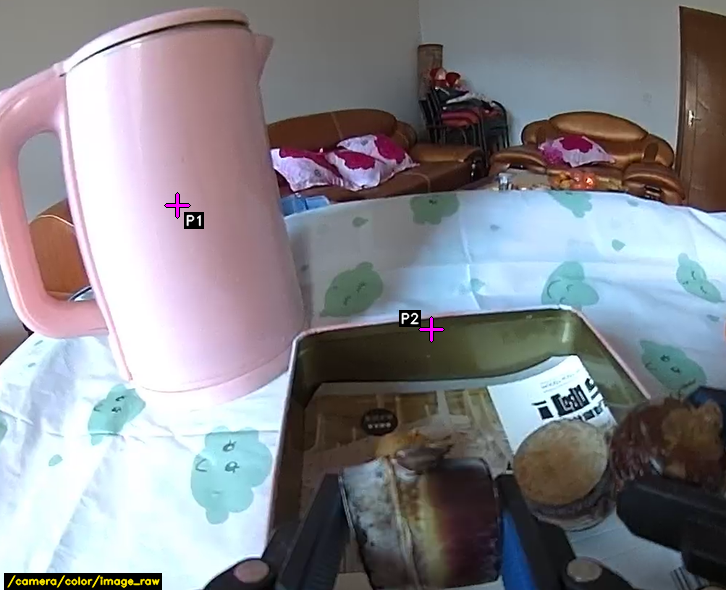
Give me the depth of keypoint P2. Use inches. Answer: ~8.9 inches
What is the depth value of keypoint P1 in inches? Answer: ~8.7 inches
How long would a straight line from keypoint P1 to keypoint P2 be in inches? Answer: ~6.0 inches
